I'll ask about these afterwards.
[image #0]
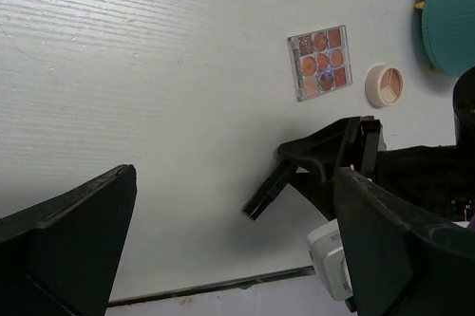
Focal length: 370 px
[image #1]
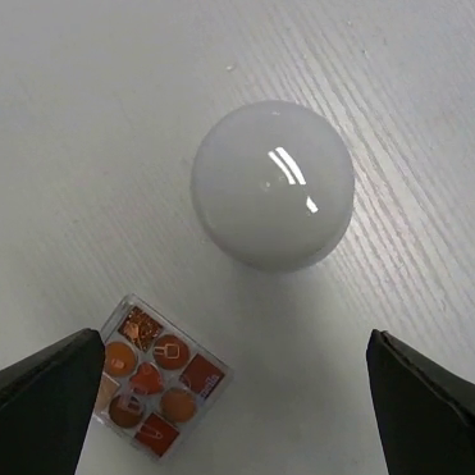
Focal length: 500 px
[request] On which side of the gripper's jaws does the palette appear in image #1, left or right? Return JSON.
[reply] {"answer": "left"}
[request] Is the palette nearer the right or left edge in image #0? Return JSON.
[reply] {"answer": "right"}
